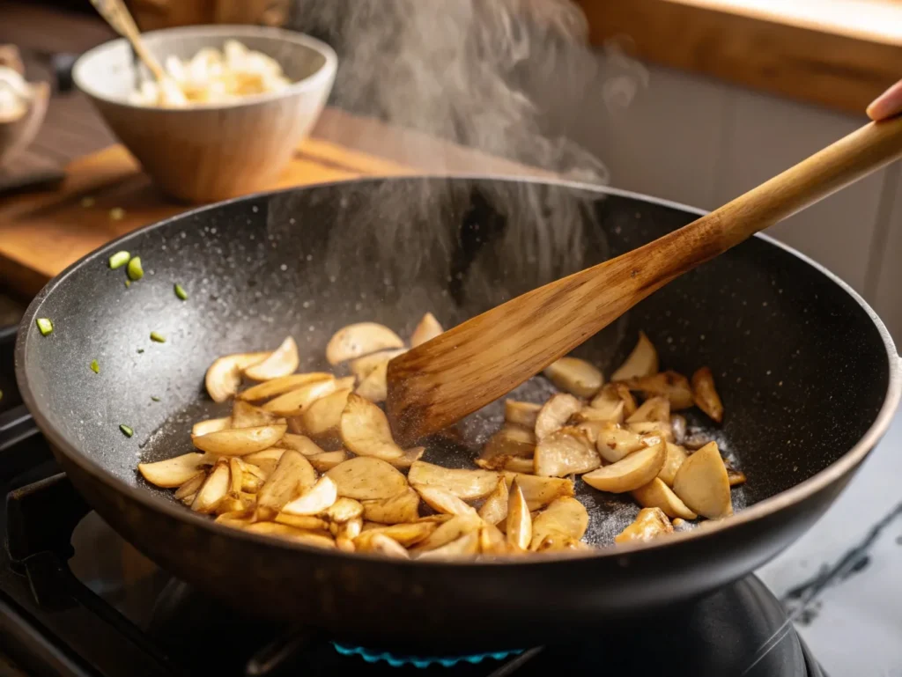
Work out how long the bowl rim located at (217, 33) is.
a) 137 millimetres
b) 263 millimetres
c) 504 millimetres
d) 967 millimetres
a
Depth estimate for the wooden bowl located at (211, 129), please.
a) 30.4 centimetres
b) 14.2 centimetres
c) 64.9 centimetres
c
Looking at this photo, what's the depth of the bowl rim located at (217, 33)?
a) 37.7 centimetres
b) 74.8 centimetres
b
